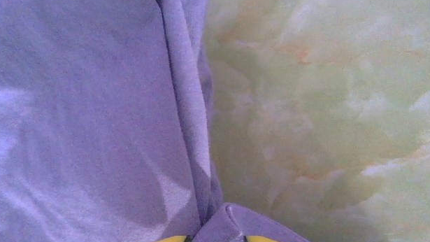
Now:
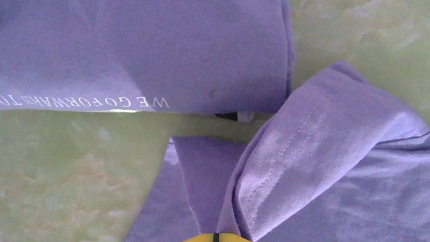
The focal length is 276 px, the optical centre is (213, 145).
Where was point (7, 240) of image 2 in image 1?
out of view
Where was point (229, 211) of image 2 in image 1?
moved
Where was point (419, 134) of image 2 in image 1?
out of view
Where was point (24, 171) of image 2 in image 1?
out of view
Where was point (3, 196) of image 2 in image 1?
out of view
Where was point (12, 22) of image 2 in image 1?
out of view
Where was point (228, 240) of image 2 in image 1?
on the gripper
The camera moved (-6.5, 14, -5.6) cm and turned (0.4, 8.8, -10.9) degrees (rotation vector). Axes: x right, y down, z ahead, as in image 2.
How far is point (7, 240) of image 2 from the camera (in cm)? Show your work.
Same point in image 1: out of view, so can't triangulate
Depth ≈ 27.2 cm
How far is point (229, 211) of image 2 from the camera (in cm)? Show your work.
Same point in image 1: it moved, so can't triangulate
Depth ≈ 11.3 cm
